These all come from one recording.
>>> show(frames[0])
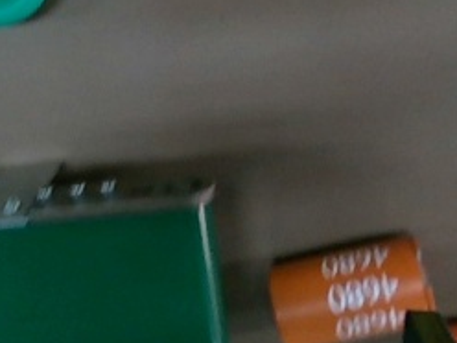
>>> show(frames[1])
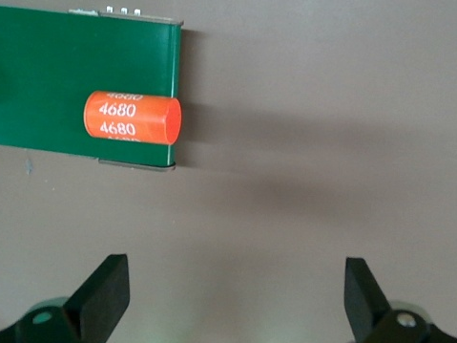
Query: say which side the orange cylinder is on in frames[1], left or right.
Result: left
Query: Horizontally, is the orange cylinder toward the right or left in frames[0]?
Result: right
